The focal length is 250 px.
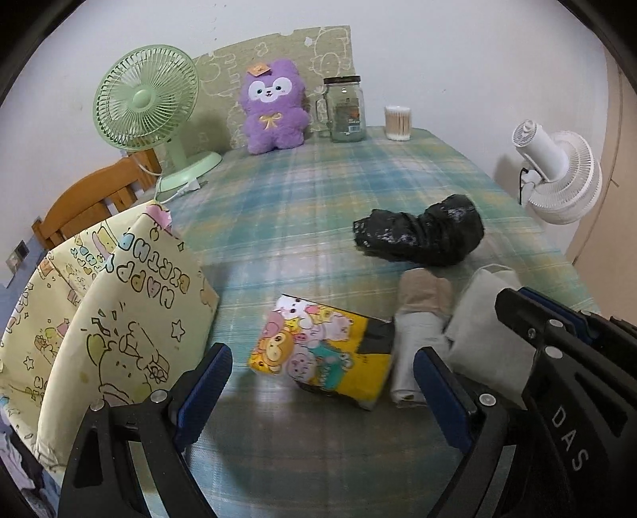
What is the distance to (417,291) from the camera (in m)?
0.149

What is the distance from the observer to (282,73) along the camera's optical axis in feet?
1.208

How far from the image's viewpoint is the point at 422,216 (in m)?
0.178

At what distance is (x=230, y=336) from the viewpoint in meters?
0.163

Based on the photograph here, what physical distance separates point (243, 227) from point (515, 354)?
0.876ft

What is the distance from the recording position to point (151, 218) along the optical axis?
0.357 ft

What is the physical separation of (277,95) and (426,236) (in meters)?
0.421

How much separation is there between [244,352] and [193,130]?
23.71 inches

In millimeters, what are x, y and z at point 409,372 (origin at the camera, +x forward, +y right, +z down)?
(112, 45, 47)

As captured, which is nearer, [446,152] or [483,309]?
[483,309]

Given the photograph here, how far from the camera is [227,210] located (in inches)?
11.49

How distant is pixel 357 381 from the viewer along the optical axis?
10.8 centimetres

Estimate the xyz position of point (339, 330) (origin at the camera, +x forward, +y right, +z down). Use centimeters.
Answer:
(12.7, 1.0, 2.8)

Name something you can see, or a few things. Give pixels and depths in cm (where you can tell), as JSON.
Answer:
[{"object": "cartoon tissue pack", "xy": [322, 351], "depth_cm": 11.9}, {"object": "rolled grey garment", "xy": [414, 351]}, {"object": "gift bag", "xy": [119, 311], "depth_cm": 8.0}]

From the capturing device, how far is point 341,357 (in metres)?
0.116

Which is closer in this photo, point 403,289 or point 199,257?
point 403,289

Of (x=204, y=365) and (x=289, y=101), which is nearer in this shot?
(x=204, y=365)

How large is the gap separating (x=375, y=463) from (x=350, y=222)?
20.2 cm
